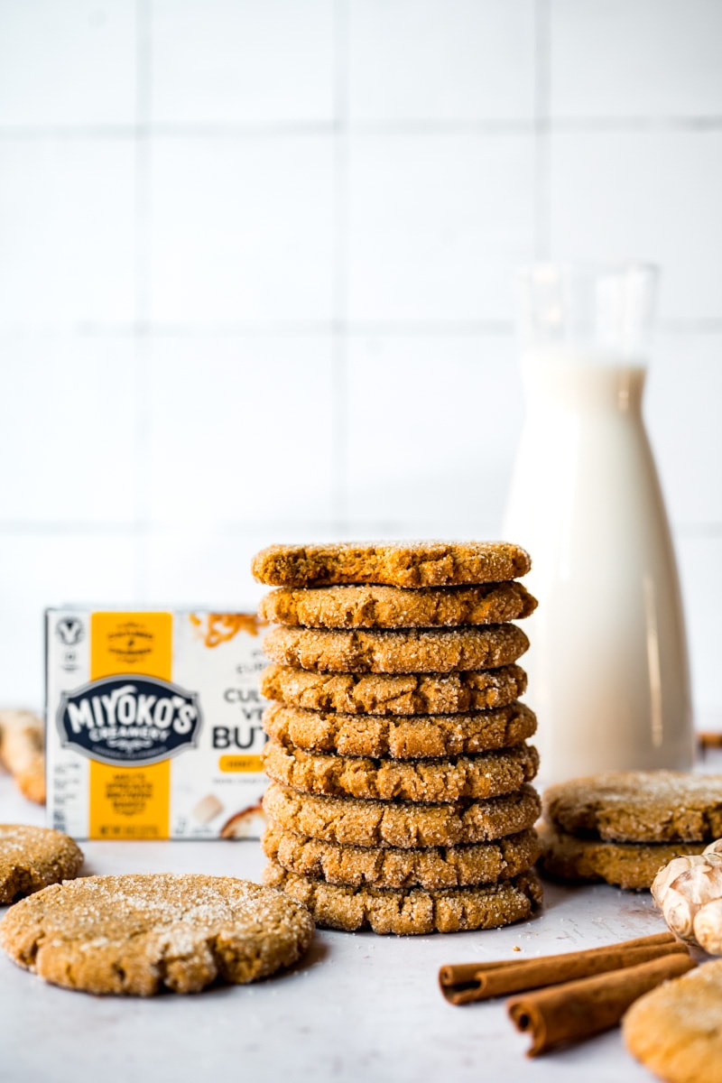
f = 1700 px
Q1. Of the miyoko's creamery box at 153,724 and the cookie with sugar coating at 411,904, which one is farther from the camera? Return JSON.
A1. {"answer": "miyoko's creamery box"}

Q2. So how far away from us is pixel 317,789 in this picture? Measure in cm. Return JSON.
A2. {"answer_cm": 45}

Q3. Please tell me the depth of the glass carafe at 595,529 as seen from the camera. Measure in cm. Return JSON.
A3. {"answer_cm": 56}

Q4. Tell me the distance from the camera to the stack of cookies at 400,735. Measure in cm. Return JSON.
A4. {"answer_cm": 44}

